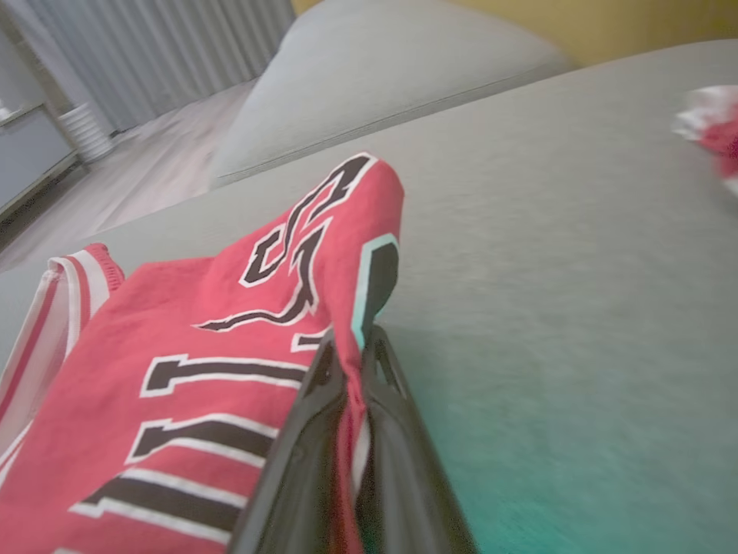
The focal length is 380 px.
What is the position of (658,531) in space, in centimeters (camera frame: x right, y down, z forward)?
(7.5, 6.6, 9.3)

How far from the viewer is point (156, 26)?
9.905 feet

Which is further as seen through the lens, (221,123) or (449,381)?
(221,123)

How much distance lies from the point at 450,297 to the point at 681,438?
0.290 feet

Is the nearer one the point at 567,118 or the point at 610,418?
the point at 610,418

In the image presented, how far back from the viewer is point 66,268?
0.588ft

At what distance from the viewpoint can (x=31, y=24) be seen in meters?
2.76

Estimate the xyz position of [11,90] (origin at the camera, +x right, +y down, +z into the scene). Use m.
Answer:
(-2.393, -1.258, 2.403)

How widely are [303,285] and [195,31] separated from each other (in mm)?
3813

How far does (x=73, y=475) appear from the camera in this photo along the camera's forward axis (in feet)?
0.31

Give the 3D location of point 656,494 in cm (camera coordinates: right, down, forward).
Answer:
(7.8, 5.9, 9.8)

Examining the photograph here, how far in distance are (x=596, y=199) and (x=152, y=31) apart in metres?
3.91

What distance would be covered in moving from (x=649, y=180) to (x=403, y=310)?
13.7cm

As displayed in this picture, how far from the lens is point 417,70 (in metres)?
0.55

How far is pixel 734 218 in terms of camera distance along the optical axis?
15.7 cm

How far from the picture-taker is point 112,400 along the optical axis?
0.326 feet

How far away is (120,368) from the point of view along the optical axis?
0.11 metres

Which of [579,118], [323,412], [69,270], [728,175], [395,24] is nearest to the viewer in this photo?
[323,412]

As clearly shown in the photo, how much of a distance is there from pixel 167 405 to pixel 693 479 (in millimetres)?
144

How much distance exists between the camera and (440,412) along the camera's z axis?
12.9 centimetres

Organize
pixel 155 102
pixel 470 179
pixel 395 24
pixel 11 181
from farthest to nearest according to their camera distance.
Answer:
pixel 155 102
pixel 11 181
pixel 395 24
pixel 470 179

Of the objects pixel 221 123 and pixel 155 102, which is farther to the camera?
pixel 155 102

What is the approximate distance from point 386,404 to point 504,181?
0.18 metres
